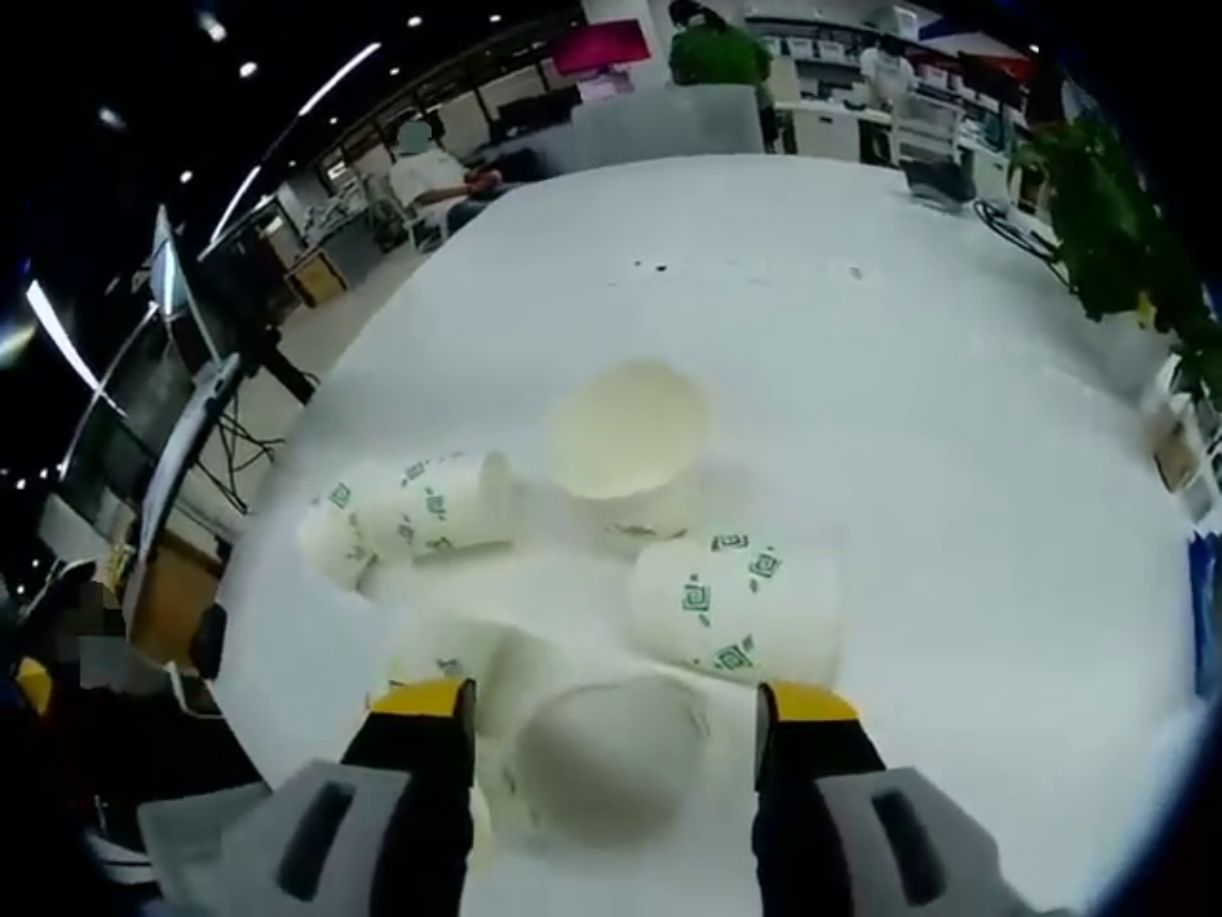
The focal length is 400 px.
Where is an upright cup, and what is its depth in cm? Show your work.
Location: (632, 440)
Opposite edges: (578, 503), (706, 401)
Size in pixels = √((706 − 578)² + (503 − 401)²) = 164 px
True size ≈ 6.8 cm
Depth = focal length × true size ÷ size in pixels = 400 × 6.8 ÷ 164 = 16.6 cm
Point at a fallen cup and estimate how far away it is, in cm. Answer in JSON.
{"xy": [411, 512], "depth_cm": 21.3}
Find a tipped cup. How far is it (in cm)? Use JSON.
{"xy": [736, 606], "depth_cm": 13.8}
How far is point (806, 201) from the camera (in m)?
0.42
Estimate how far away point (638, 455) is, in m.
0.16
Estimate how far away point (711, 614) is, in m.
0.14
